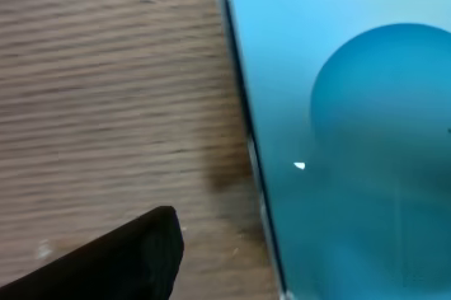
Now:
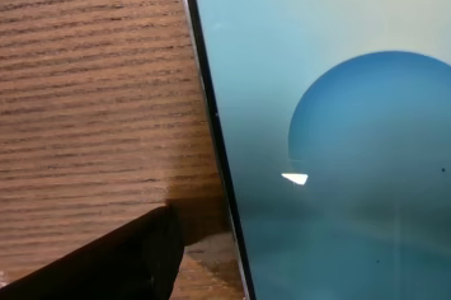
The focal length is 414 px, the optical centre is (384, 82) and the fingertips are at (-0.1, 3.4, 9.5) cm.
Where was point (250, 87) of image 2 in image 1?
[276, 60]
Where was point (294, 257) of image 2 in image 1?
[315, 214]
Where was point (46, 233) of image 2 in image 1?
[85, 203]
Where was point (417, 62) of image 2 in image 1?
[426, 33]
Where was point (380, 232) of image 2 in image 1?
[390, 189]
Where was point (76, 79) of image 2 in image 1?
[113, 58]
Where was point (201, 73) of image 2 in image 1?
[232, 49]
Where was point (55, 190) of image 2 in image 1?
[92, 162]
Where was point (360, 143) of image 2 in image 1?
[375, 109]
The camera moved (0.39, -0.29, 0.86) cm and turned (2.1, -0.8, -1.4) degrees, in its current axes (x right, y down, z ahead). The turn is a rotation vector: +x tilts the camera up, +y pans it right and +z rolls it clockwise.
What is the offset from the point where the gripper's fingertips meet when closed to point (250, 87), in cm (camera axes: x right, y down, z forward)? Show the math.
Match in image 1: (276, 60)
Lens distortion: small
With the camera's turn undone = (276, 60) rotated by (-2.1, 0.8, 1.4) degrees = (283, 73)
Shift in x = 283 - 250 = 33 px
Pixels from centre = 283 - 384 = -101 px
Depth = (focal length × move right - pixels from centre × move ahead) / shift = (414 × 0.39 - (-101) × 0.86) / 33 = (161.46 - (-86.86)) / 33 = 248.32 / 33 = 7.5 cm
Right of the camera = (x - centre x) × depth / focal length = (250 - 384) × 7.5 / 414 = -2.4 cm
Down from the camera = (y - centre y) × depth / focal length = (87 - 82) × 7.5 / 414 = 0.1 cm
From the fingertips = (right, down, depth) - fingertips = (-2.4, 0.1, 7.5) - (-0.1, 3.4, 9.5) = (-2.3, -3.3, -2.0) cm
Between the fingers? no
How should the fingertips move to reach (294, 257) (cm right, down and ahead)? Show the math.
Match in image 1: (315, 214)
Lens distortion: small
With the camera's turn undone = (315, 214) rotated by (-2.1, 0.8, 1.4) degrees = (317, 229)
Shift in y = 229 - 257 = -28 px
Pixels from centre = 229 - 82 = 147 px
Depth = (focal length × move down - pixels from centre × move ahead) / shift = (414 × (-0.29) - 147 × 0.86) / (-28) = (-120.06 - 126.42) / (-28) = -246.48 / (-28) = 8.8 cm
Right of the camera = (x - centre x) × depth / focal length = (294 - 384) × 8.8 / 414 = -1.9 cm
Down from the camera = (y - centre y) × depth / focal length = (257 - 82) × 8.8 / 414 = 3.7 cm
From the fingertips = (right, down, depth) - fingertips = (-1.9, 3.7, 8.8) - (-0.1, 3.4, 9.5) = (-1.8, 0.3, -0.7) cm
Between the fingers? yes
